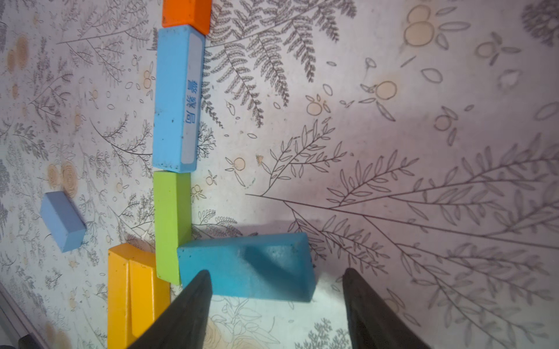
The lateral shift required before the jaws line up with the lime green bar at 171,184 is 7 cm to the left.
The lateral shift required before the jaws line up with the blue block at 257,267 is 1 cm to the left.
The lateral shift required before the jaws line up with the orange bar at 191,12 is 5 cm to the left.
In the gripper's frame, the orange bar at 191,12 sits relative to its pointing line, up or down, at 11 cm up.
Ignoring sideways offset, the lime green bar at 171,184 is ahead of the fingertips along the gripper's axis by 5 cm.
